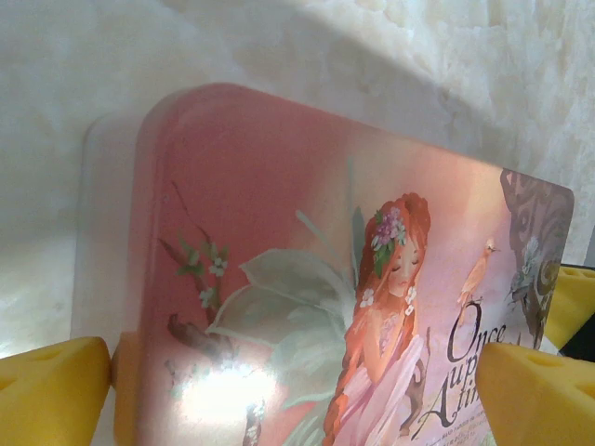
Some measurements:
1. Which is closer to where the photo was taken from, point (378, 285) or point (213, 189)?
point (213, 189)
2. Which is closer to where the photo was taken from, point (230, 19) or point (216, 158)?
point (216, 158)
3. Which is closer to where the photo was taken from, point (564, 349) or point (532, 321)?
point (532, 321)
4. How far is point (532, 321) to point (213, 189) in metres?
0.212
